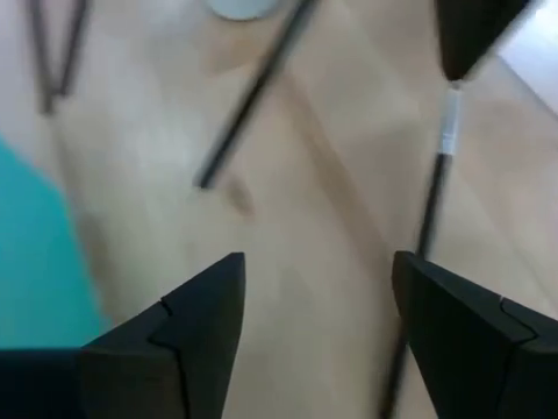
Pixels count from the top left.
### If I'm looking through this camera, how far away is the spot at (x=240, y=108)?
about 18.6 cm

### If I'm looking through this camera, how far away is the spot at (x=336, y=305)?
about 14.9 cm

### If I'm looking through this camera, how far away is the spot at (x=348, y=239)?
about 15.8 cm

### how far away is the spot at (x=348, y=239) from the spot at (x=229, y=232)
about 5.1 cm

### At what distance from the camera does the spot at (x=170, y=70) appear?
about 20.1 cm

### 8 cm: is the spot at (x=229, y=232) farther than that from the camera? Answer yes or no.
yes

